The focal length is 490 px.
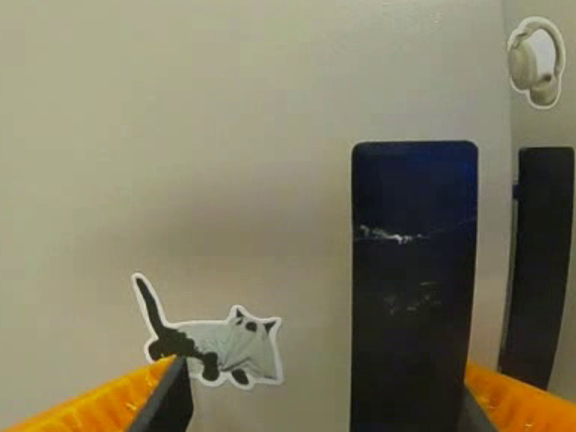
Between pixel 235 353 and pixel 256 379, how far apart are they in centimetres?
1.2

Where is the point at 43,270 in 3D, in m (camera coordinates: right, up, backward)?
(-0.084, -0.024, -0.150)

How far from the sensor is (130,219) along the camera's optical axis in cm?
14.3

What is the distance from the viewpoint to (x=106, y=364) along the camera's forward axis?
0.501 ft

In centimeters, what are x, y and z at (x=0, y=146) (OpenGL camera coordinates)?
(-10.2, 2.4, -14.5)

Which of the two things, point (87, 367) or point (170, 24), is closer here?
point (170, 24)

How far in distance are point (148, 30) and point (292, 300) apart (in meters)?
0.104

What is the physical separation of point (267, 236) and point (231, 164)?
26 mm

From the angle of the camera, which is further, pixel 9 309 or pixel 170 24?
pixel 9 309

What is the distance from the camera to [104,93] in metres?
0.138

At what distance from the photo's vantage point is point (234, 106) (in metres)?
0.135

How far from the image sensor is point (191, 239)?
14.2 cm

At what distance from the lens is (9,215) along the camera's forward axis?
14.8 cm

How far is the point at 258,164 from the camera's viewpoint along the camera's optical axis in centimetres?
13.6

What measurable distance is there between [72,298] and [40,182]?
46 mm

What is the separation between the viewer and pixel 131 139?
139 mm

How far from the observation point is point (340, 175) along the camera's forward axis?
0.133 m

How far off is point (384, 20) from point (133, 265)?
0.115 m

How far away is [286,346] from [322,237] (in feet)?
0.134

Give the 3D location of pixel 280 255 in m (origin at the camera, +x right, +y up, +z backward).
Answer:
(-0.002, -0.013, -0.139)
